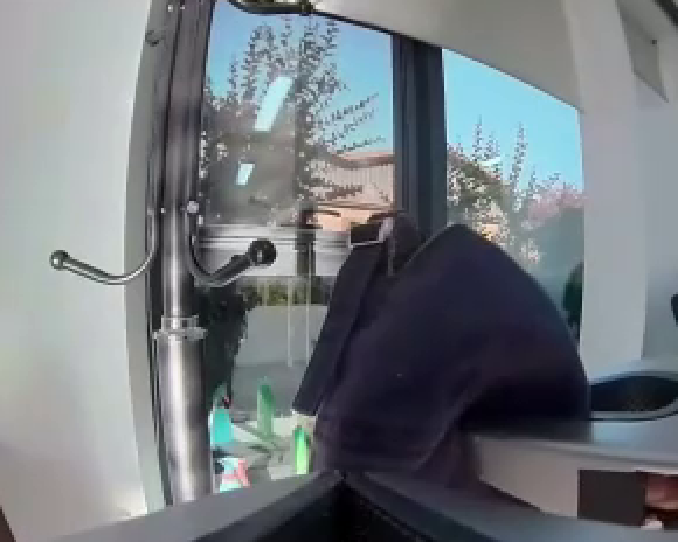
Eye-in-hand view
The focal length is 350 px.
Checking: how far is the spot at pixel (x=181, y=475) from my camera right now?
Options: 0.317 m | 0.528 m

0.317 m

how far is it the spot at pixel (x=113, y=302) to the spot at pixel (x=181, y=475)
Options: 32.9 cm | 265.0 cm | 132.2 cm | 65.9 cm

32.9 cm

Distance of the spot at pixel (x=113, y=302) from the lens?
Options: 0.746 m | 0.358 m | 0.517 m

0.517 m

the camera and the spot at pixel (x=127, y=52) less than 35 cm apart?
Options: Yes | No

No

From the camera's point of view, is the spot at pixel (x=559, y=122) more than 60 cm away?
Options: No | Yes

Yes

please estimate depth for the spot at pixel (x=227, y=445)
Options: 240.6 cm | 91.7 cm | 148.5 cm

91.7 cm

